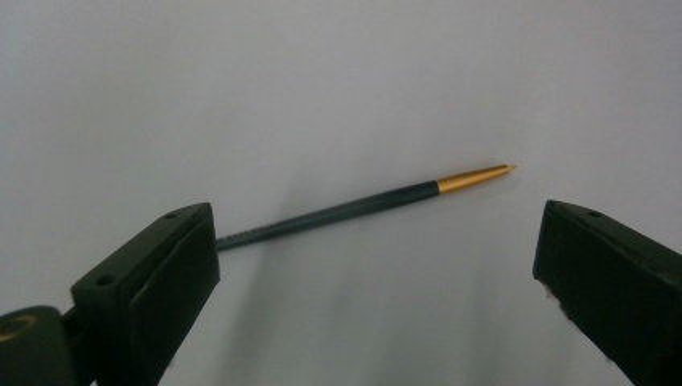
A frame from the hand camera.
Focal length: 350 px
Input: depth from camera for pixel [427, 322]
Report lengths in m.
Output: 0.152 m.
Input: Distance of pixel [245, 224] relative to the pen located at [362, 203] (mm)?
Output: 52 mm.
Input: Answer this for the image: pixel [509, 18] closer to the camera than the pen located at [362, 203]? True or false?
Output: False.
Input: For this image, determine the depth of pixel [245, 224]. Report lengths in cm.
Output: 15.2 cm.
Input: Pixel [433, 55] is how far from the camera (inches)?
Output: 6.8 in.
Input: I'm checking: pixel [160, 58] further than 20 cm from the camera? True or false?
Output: False.
